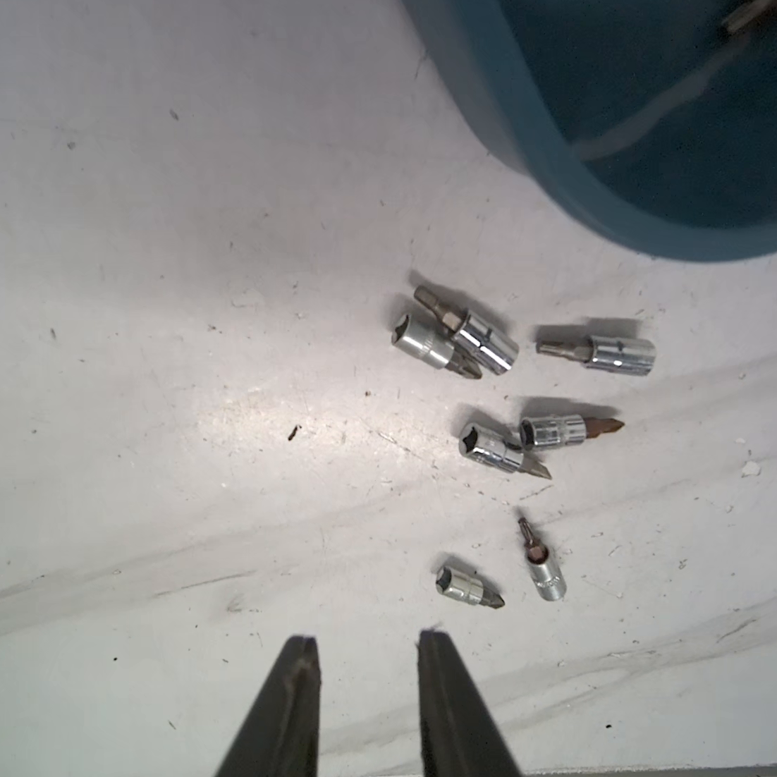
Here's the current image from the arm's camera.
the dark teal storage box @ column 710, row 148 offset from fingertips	0.085 m to the right, 0.083 m up and 0.057 m forward
